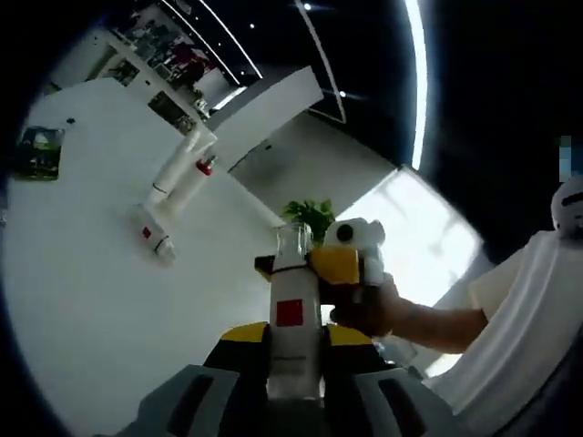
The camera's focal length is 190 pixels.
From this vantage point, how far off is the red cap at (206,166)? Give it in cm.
It's 34.2 cm away.
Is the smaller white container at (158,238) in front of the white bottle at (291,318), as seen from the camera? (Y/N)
N
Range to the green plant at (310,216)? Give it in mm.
Estimated at 1127 mm.
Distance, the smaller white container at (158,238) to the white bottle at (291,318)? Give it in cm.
~26.7 cm
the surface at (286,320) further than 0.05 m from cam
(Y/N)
Y
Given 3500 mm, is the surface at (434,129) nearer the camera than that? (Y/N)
Y
